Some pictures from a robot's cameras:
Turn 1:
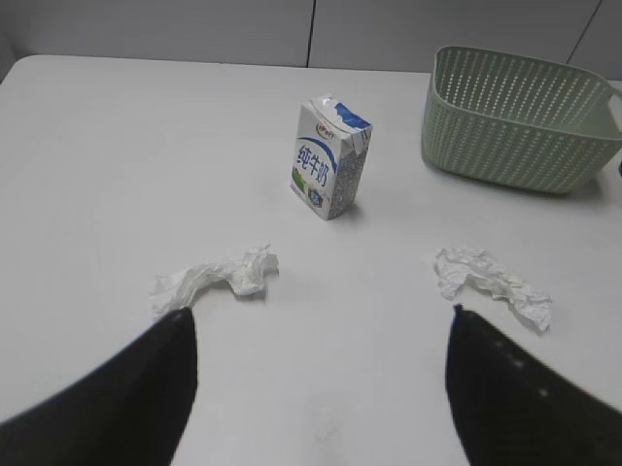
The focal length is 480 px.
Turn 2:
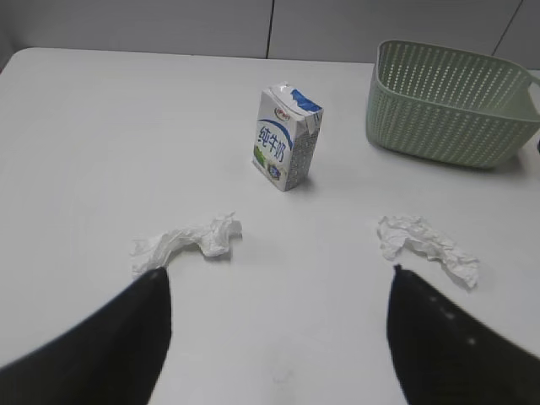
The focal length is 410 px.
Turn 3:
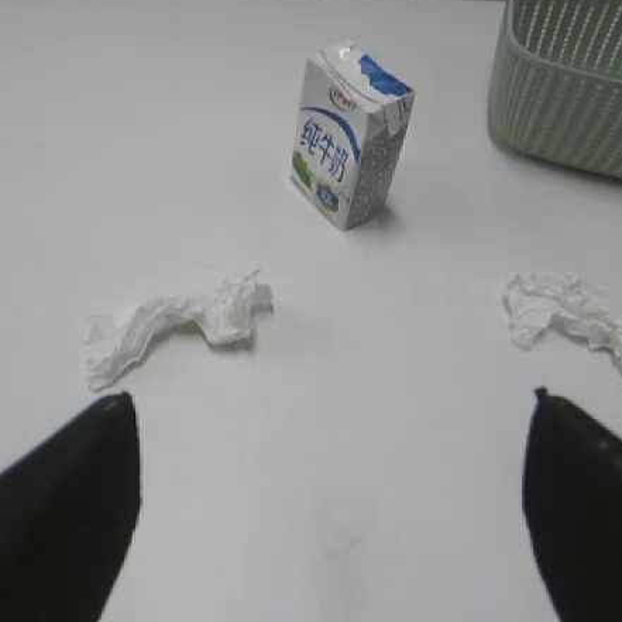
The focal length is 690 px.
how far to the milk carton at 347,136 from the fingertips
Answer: approx. 31.1 centimetres
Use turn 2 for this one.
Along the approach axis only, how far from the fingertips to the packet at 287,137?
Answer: approx. 31.7 centimetres
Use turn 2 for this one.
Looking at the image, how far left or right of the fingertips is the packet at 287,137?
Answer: right: 1.3 centimetres
